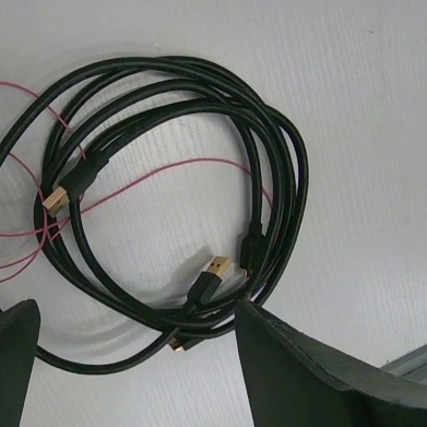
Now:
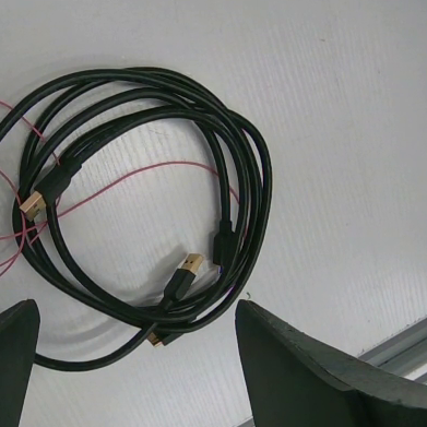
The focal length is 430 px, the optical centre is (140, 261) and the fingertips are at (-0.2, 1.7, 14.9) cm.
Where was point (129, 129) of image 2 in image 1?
[160, 123]
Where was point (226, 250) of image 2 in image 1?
[255, 254]
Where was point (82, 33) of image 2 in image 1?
[115, 17]
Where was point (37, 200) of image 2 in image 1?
[61, 196]
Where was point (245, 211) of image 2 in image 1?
[277, 213]
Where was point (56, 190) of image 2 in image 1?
[80, 186]
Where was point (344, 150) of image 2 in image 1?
[385, 152]
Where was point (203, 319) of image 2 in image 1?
[226, 325]
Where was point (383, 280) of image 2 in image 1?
[415, 289]
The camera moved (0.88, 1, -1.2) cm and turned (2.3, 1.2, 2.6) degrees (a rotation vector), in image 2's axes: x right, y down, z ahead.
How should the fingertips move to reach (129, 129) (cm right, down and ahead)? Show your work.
Same point in image 1: (160, 123)
Lens distortion: small
With the camera's turn undone = (160, 123) rotated by (-2.3, -1.2, -2.6) degrees = (145, 141)
Parallax in x = 145 − 129 = 16 px
Pixels from centre = 145 − 140 = 5 px
Depth = (focal length × move right − pixels from centre × move ahead) / parallax = (430 × 0.88 − 5 × (-1.2)) / 16 = (378.4 − (-6)) / 16 = 384.4 / 16 = 24.0 cm
Right of the camera = (x − centre x) × depth / focal length = (129 − 140) × 24.0 / 430 = -0.6 cm
Down from the camera = (y − centre y) × depth / focal length = (129 − 261) × 24.0 / 430 = -7.4 cm
From the fingertips = (right, down, depth) − fingertips = (-0.6, -7.4, 24.0) − (-0.2, 1.7, 14.9) = (-0.4, -9.1, 9.1) cm
Between the fingers? no
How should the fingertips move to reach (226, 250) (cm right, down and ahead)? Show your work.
Same point in image 1: (255, 254)
Lens distortion: small
With the camera's turn undone = (255, 254) rotated by (-2.3, -1.2, -2.6) degrees = (245, 266)
Parallax in x = 245 − 226 = 19 px
Pixels from centre = 245 − 140 = 105 px
Depth = (focal length × move right − pixels from centre × move ahead) / parallax = (430 × 0.88 − 105 × (-1.2)) / 19 = (378.4 − (-126)) / 19 = 504.4 / 19 = 26.5 cm
Right of the camera = (x − centre x) × depth / focal length = (226 − 140) × 26.5 / 430 = 5.3 cm
Down from the camera = (y − centre y) × depth / focal length = (250 − 261) × 26.5 / 430 = -0.7 cm
From the fingertips = (right, down, depth) − fingertips = (5.3, -0.7, 26.5) − (-0.2, 1.7, 14.9) = (5.5, -2.4, 11.6) cm
Between the fingers? no
